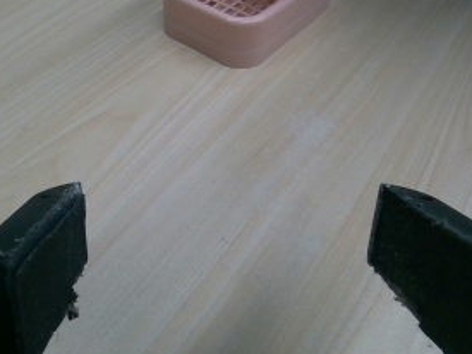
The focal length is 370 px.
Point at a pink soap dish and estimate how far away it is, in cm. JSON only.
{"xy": [234, 14], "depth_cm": 24.9}
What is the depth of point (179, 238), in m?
0.183
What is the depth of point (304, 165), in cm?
20.8
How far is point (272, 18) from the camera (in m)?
0.237
